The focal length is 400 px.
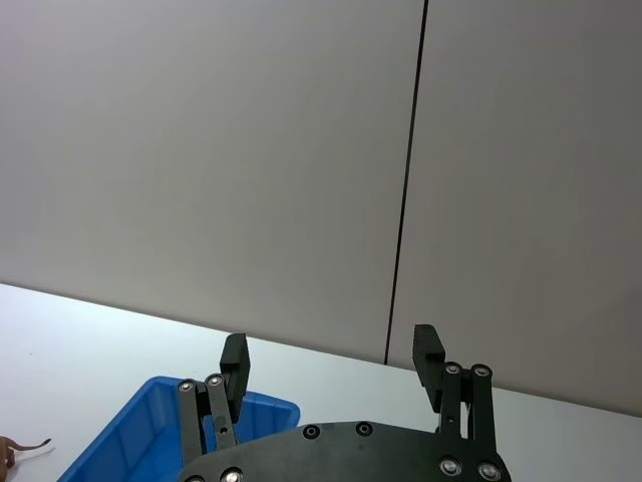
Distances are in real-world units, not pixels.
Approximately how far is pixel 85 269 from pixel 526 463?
0.72 metres

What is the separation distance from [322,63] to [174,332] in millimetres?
455

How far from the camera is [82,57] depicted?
1.768 feet

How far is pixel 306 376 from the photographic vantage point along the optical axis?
1.803ft

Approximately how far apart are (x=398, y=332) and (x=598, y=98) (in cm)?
35.7

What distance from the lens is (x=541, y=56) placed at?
0.39 metres

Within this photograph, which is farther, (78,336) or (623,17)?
(78,336)

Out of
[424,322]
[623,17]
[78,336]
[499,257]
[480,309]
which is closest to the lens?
[623,17]

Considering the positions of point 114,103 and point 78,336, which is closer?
point 114,103

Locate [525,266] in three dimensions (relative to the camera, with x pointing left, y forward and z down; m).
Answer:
(-0.244, 0.466, 0.030)

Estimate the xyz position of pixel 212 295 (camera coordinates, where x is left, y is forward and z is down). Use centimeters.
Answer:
(17.1, 63.0, 8.6)

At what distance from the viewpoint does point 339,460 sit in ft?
0.34

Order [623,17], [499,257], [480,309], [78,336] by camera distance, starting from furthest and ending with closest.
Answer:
1. [78,336]
2. [480,309]
3. [499,257]
4. [623,17]

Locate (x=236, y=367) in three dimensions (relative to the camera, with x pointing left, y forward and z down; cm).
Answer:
(3.3, 15.7, 5.0)

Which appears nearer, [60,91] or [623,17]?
[623,17]

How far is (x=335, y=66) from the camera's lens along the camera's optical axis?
17.73 inches

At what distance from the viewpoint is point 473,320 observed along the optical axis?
0.51 metres

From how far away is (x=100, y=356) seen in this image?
573 millimetres

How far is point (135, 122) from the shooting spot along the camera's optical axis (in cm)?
55.2

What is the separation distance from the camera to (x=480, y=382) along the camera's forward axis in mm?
145

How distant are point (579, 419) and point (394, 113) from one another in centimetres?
43.5

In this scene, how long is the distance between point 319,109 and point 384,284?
0.24 meters

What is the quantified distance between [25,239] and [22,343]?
0.21m
